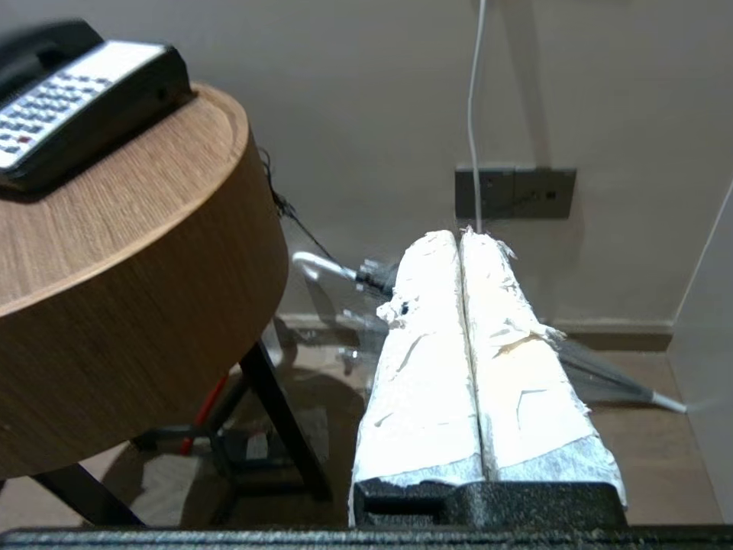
Find the depth of the surface at <245, 275>. No need to be exact. Spell it out.
Answer:
forty-four centimetres
Find the depth of the surface at <204, 320>. No need to be exact. Spell it out.
Answer:
forty-one centimetres
Find the depth of the surface at <255, 292>. No need to be exact. Spell it out.
Answer:
forty-six centimetres
